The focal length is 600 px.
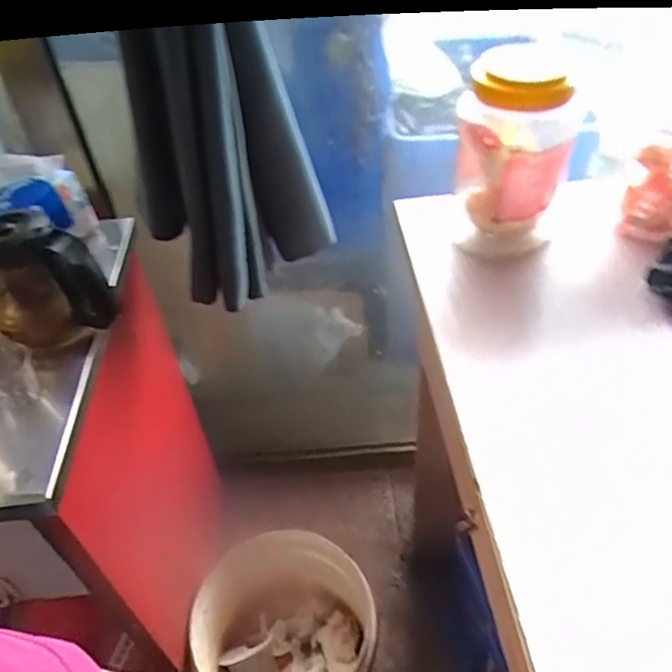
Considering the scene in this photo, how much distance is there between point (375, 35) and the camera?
0.890 meters

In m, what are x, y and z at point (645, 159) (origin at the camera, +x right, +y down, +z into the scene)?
(0.276, -0.157, 0.533)

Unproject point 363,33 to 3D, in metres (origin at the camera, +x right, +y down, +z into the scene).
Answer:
(0.040, -0.432, 0.853)

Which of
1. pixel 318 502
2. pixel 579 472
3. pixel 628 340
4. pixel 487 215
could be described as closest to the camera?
pixel 579 472

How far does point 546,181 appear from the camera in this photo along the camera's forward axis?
1.773 ft

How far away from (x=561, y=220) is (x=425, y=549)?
0.684 m

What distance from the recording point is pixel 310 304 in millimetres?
1354

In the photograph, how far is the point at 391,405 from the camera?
148.6cm

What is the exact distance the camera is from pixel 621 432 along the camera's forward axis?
17.73 inches

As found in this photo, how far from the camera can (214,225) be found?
2.134ft

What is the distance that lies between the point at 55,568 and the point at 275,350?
2.799 ft

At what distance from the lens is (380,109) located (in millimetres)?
1019

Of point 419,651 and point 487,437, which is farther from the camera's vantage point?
point 419,651

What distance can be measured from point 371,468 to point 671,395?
946 millimetres

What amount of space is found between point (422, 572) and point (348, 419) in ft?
1.612

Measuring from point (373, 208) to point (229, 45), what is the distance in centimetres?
66.6

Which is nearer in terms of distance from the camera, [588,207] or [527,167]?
[527,167]

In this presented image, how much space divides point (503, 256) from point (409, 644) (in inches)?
30.83

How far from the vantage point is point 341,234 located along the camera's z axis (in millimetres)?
1210

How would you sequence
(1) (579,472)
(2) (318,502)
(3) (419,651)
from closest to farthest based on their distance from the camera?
(1) (579,472) → (3) (419,651) → (2) (318,502)

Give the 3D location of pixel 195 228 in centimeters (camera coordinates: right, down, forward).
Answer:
(-16.5, -12.6, 70.1)

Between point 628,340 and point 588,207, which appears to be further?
point 588,207

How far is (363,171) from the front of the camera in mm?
1010
